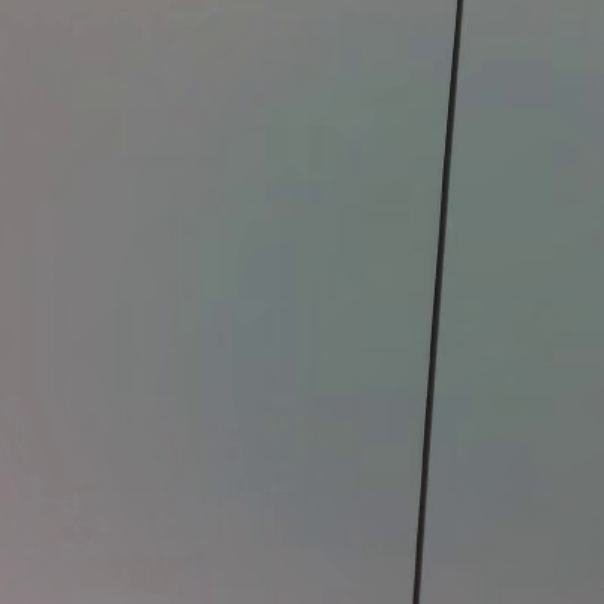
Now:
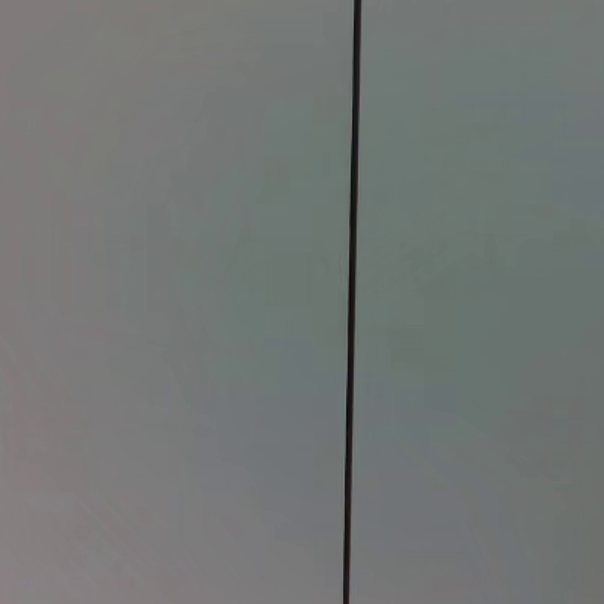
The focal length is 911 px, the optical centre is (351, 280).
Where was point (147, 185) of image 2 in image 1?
[235, 309]
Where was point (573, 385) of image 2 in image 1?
out of view
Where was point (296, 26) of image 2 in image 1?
[388, 166]
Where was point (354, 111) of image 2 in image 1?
[438, 250]
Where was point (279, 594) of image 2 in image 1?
out of view
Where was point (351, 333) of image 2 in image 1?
[423, 468]
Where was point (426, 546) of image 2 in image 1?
out of view
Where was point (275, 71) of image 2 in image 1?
[365, 207]
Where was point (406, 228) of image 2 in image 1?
[484, 367]
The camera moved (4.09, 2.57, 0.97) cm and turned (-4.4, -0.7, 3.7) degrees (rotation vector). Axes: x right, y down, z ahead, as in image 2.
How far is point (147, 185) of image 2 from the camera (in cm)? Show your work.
Match in image 1: (235, 309)
Lens distortion: small
With the camera's turn undone = (235, 309) rotated by (4.4, 0.7, -3.7) degrees = (246, 246)
Parallax in x = 246 − 147 = 99 px
Pixels from centre = 246 − 351 = -105 px
Depth = (focal length × move right − pixels from centre × move ahead) / parallax = (911 × 4.09 − (-105) × 0.97) / 99 = (3725.99 − (-101.85)) / 99 = 3827.84 / 99 = 38.7 cm
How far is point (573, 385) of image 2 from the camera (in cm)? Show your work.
Match in image 1: out of view, so can't triangulate
Estimated depth ≈ 39.7 cm
